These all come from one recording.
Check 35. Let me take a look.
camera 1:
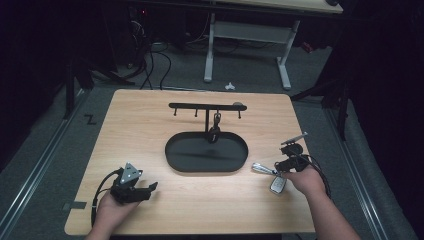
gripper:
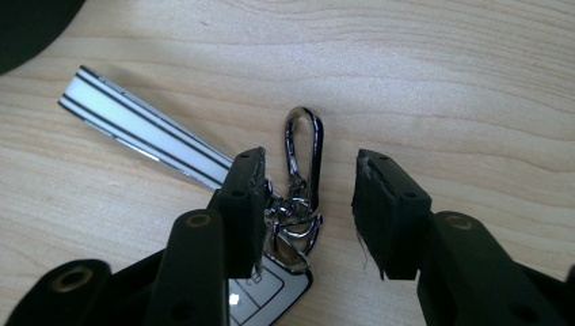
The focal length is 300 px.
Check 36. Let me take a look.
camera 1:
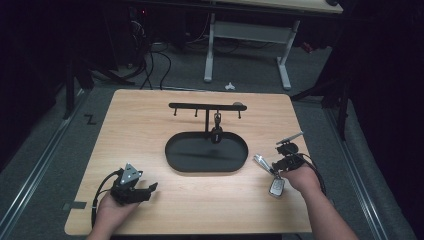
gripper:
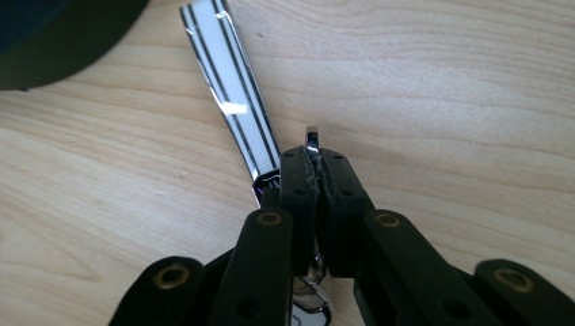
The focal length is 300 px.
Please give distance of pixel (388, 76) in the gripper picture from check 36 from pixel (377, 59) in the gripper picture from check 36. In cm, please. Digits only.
0.9

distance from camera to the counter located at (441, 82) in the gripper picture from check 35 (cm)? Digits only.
13.2

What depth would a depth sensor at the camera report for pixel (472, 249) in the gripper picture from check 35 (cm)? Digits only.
6.2

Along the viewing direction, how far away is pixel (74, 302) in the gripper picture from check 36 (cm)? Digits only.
13.1

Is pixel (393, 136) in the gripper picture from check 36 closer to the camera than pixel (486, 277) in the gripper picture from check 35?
no

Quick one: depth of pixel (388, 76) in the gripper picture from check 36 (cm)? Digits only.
12.3

